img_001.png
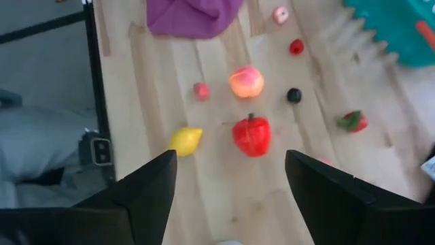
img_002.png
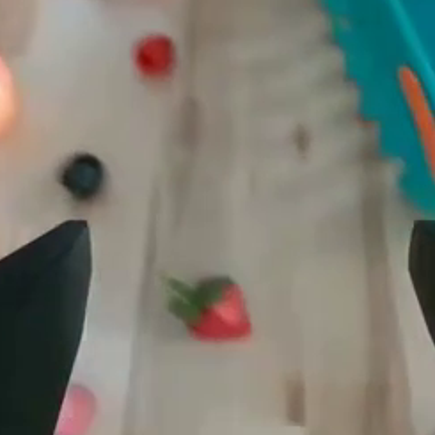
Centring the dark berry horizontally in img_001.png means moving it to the left.
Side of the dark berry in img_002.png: left.
